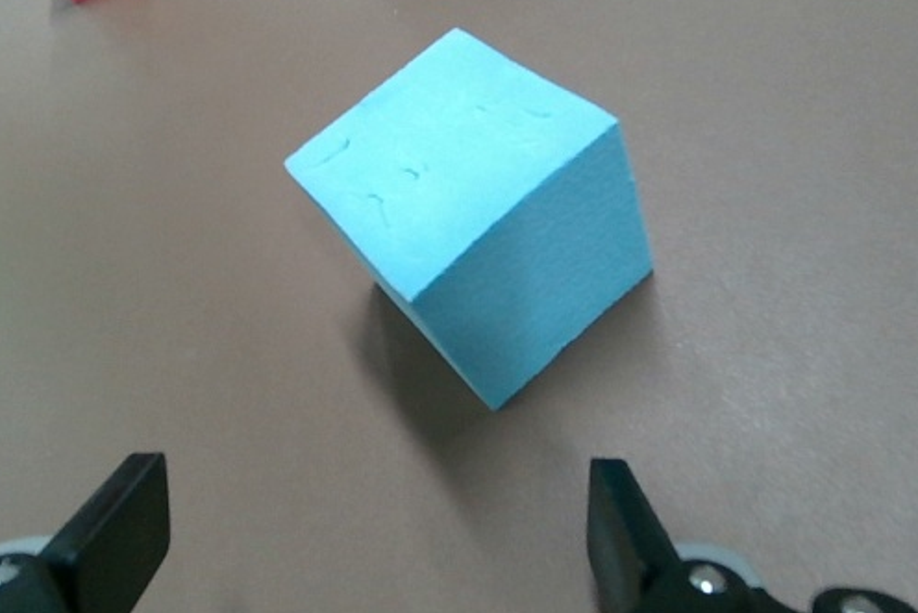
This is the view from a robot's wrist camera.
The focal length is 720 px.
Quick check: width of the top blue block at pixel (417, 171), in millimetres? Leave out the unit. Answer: 58
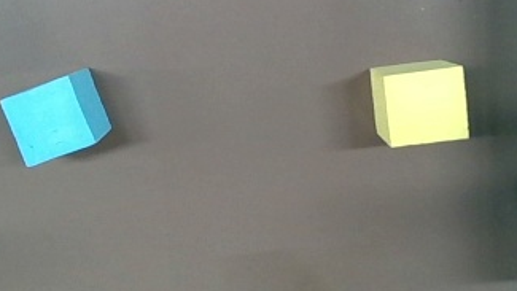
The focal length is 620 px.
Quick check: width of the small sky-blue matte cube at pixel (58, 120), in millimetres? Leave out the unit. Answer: 76
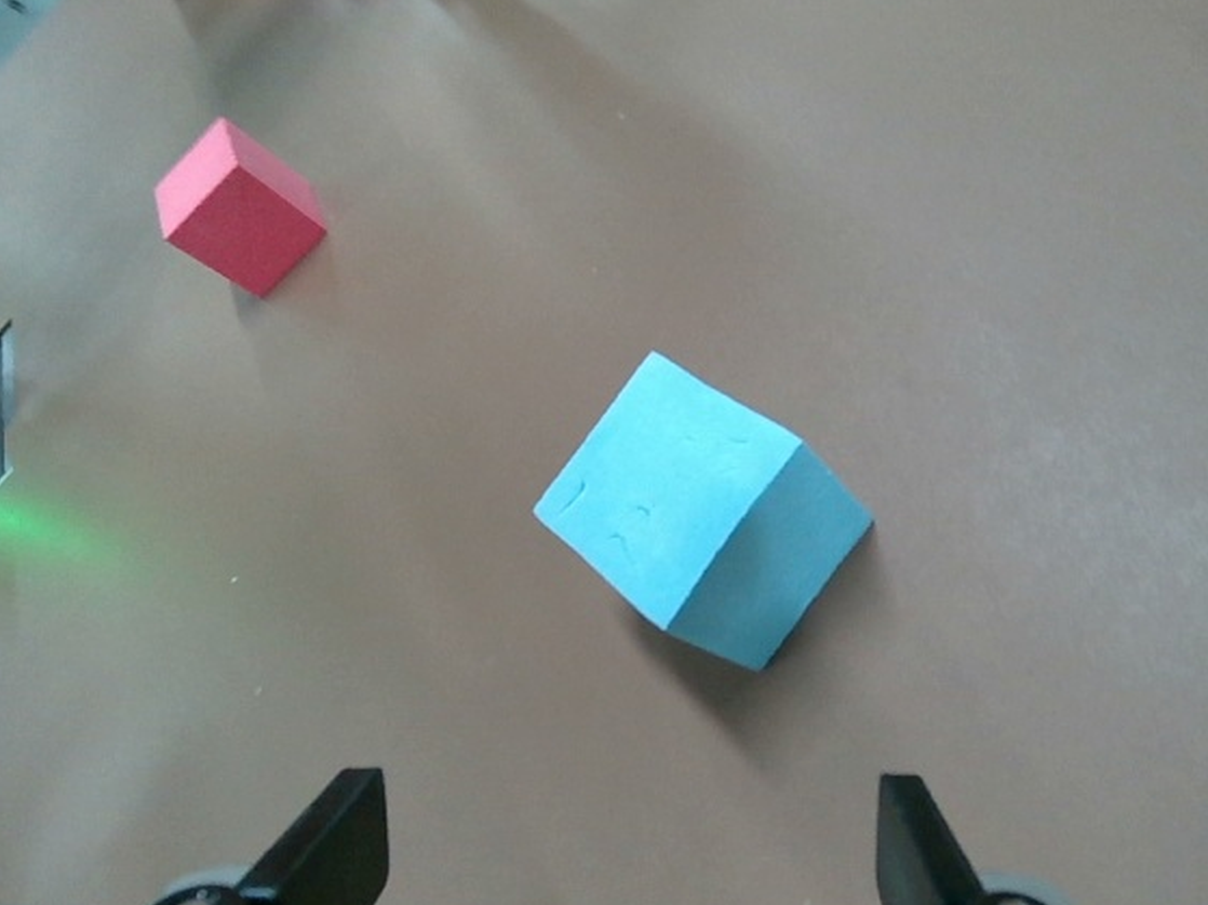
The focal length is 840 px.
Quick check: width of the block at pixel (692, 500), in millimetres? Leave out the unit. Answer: 82
